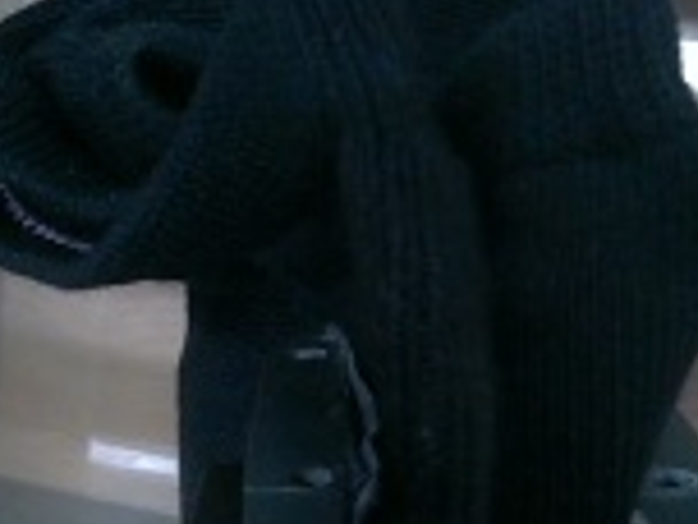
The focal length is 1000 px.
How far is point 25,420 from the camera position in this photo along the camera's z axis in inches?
8.23

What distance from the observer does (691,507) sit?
7.5cm

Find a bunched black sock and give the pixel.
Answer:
[406,268]

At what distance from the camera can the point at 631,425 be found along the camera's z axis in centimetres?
7.1

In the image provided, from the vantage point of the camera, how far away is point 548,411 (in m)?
0.072

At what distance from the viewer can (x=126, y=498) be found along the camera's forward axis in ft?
0.669

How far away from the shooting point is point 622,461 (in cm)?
7.2
